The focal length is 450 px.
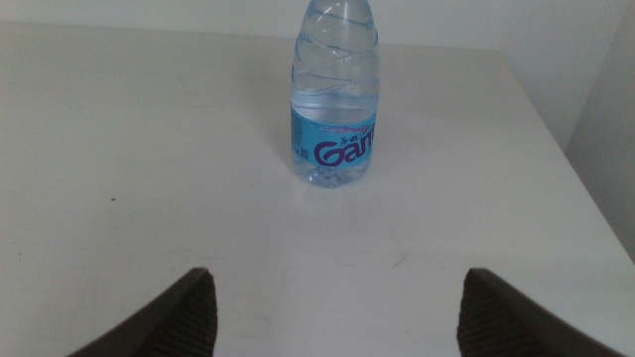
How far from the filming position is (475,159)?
1.301 ft

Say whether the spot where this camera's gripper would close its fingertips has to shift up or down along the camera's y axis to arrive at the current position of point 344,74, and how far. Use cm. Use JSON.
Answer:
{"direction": "up", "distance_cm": 10.1}

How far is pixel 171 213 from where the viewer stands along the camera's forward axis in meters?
0.328

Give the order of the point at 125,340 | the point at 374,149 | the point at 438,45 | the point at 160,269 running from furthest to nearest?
the point at 438,45
the point at 374,149
the point at 160,269
the point at 125,340

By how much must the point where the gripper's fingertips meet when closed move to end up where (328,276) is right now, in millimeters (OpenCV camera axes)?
(1, 31, 169)

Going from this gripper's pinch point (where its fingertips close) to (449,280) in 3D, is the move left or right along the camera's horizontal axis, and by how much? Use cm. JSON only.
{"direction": "right", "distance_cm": 7.8}

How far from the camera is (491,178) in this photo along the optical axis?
1.230ft

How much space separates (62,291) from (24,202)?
0.099 meters

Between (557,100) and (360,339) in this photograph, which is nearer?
(360,339)

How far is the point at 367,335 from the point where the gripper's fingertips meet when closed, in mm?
150

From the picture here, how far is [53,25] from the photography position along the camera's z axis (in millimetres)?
611

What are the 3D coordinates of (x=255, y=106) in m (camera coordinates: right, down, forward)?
(-0.063, -0.073, 0.457)

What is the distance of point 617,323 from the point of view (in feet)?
0.873

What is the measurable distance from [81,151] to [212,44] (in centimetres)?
25.7

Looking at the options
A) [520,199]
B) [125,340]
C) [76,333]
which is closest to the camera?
[125,340]

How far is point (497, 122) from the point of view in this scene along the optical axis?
1.475 feet

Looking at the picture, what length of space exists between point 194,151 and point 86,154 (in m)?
0.089

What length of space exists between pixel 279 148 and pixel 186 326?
0.310 metres

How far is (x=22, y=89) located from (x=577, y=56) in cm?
66.6

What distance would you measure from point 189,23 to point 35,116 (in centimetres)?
25.9

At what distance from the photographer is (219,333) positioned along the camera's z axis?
0.830ft

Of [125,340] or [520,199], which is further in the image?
[520,199]

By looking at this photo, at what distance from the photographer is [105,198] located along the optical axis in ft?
1.108

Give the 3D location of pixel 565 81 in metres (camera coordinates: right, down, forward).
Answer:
(0.339, -0.132, 0.618)

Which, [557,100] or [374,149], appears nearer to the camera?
[374,149]

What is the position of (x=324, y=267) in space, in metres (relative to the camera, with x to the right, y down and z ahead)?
(0.005, 0.058, 0.293)

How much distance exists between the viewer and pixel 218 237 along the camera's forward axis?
311 mm
